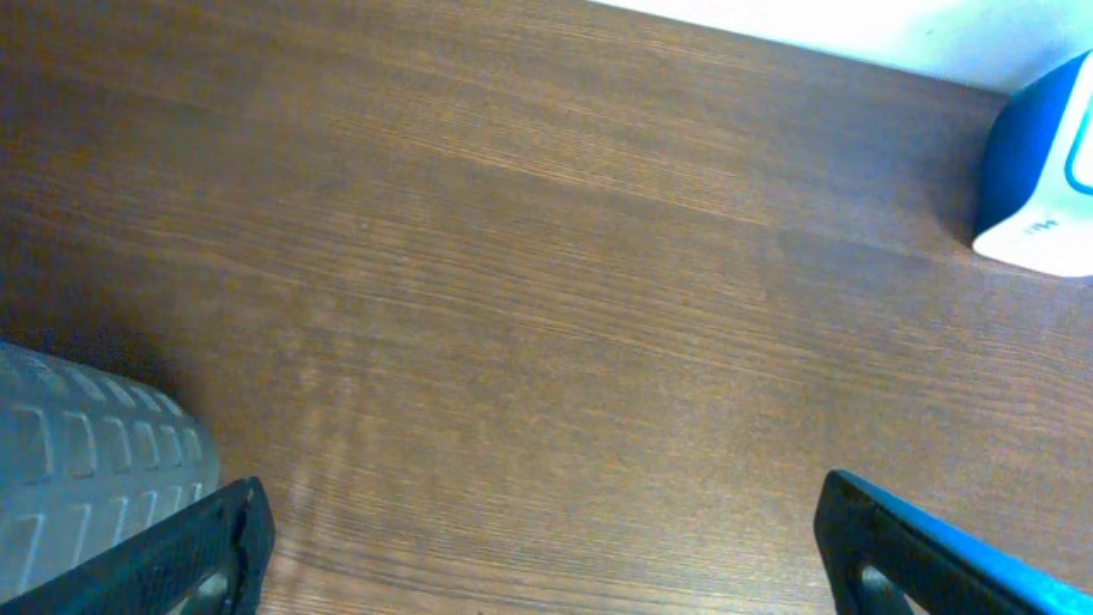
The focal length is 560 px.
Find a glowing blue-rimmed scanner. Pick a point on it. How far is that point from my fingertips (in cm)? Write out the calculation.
Where the fingertips would meet: at (543, 505), depth ~ 9.5 cm
Glowing blue-rimmed scanner: at (1034, 224), depth ~ 35.3 cm
Forward = object depth - fingertip depth = 35.3 - 9.5 = 25.8 cm
Right of the fingertips ~ 31.3 cm
Down from the fingertips ~ -8.8 cm
Straight-line distance = sqrt(forward**2 + right**2 + down**2) = sqrt(25.8**2 + 31.3**2 + (-8.8)**2) = 41.5 cm
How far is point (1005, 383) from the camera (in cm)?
37.6
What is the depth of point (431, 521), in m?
0.33
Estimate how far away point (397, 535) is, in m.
0.32
